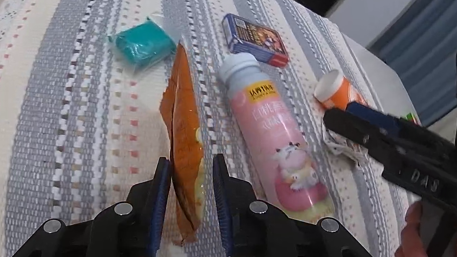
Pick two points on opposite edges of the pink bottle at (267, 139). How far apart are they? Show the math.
True size ≈ 4.7 cm
Endpoints: (247, 149), (298, 126)
Apparent size = √((298 − 247)² + (149 − 126)²) = 56 px
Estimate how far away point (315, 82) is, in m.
0.332
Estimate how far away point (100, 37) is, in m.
0.208
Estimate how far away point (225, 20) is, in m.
0.292
